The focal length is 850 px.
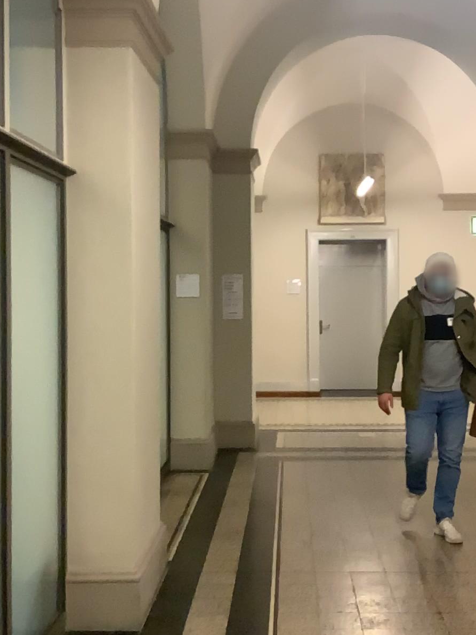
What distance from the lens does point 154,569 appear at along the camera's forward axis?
14.9ft

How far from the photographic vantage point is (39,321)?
13.0 feet

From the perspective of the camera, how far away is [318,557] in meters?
5.03

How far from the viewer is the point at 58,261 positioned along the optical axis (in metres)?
4.19

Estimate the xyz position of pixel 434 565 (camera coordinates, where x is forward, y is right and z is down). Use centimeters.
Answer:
(484, 112, 141)

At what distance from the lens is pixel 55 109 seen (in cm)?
405

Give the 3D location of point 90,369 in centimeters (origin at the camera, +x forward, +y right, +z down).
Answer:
(416, -71, 25)

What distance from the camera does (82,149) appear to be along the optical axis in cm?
414

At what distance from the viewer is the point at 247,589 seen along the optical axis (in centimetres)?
454

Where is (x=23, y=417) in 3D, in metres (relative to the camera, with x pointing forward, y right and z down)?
(3.72, -0.92, 0.42)

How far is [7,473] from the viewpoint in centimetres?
323

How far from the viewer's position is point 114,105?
409 cm
